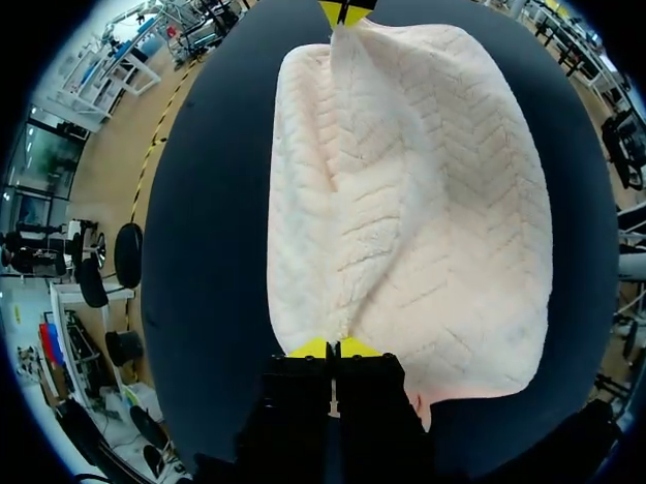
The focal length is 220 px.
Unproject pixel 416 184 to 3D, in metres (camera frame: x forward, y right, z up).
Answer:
(0.120, 0.055, 0.035)

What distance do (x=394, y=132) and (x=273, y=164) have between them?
0.085 metres

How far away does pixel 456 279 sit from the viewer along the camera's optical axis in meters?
0.112

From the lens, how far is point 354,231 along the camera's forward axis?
0.118m

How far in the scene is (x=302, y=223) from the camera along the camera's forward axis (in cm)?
12.5

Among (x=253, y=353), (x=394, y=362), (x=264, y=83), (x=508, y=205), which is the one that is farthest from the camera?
(x=264, y=83)

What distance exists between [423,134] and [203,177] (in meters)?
0.192

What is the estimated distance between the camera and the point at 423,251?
118mm

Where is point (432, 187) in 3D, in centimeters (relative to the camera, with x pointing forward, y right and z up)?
(11.9, 6.7, 3.4)

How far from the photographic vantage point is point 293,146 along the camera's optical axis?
0.431 feet

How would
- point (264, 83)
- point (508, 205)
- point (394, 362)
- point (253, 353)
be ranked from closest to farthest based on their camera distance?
point (394, 362)
point (508, 205)
point (253, 353)
point (264, 83)

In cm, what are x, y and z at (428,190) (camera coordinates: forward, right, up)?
(11.9, 6.3, 3.2)

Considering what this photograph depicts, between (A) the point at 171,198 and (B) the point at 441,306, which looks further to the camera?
(A) the point at 171,198

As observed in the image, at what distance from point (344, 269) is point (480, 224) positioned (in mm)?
90

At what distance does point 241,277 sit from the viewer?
16.6 cm

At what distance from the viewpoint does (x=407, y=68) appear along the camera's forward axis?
0.422 feet

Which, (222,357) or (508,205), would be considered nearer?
(508,205)

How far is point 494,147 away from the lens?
0.344ft

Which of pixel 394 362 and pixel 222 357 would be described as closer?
pixel 394 362

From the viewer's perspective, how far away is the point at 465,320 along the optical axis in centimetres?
10.7

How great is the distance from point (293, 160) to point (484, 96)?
15.7cm

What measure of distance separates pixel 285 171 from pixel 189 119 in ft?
0.613
